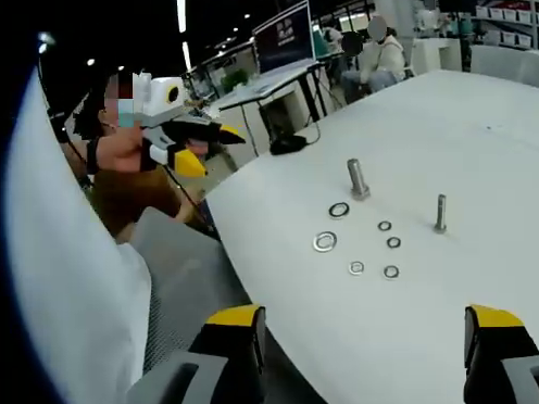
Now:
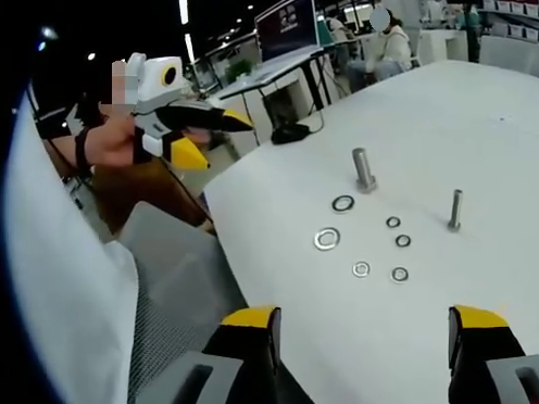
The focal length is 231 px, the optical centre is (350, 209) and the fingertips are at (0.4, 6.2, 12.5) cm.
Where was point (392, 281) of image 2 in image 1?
[384, 278]
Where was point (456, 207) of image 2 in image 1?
[442, 211]
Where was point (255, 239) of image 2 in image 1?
[257, 244]
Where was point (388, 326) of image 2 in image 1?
[381, 320]
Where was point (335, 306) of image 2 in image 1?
[332, 303]
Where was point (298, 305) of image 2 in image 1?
[297, 304]
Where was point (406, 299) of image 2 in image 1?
[398, 295]
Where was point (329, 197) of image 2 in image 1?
[326, 204]
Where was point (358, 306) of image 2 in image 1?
[353, 302]
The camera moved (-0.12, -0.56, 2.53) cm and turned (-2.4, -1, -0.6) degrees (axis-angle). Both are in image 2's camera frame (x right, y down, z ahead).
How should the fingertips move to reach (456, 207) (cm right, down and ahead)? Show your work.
Match in image 1: (442, 211)
Lens distortion: small
Without the rotation = (442, 211) rotated by (2.4, 1, 0.6) degrees = (447, 202)
Parallax in x = 447 − 456 = -9 px, too small to triangulate
Estimated depth ≈ 23.3 cm
Right of the camera ≈ 11.5 cm
Down from the camera ≈ -0.1 cm
Offset = (right, down, depth) − fingertips = (11.5, -0.1, 23.3) − (0.4, 6.2, 12.5) = (11.1, -6.3, 10.8) cm
Between the fingers? no
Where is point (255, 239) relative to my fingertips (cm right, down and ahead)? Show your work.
Match in image 1: (257, 244)
Lens distortion: small
Without the rotation = (257, 244) rotated by (2.4, 1, 0.6) degrees = (262, 233)
Parallax in x = 262 − 255 = 7 px, too small to triangulate
Estimated depth ≈ 33.3 cm
Right of the camera ≈ -14.6 cm
Down from the camera ≈ 4.7 cm
Offset = (right, down, depth) − fingertips = (-14.6, 4.7, 33.3) − (0.4, 6.2, 12.5) = (-15.0, -1.5, 20.8) cm
Between the fingers? no
